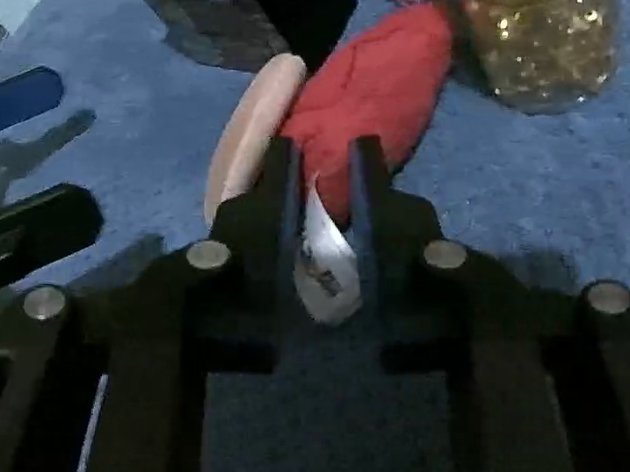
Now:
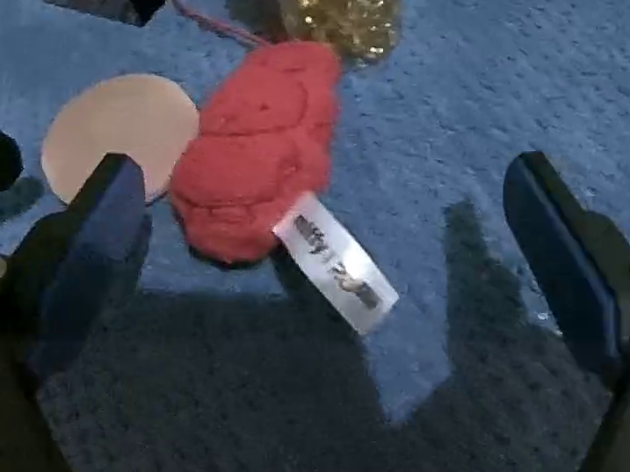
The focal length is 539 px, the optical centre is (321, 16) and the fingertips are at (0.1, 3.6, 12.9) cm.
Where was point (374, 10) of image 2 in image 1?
[593, 34]
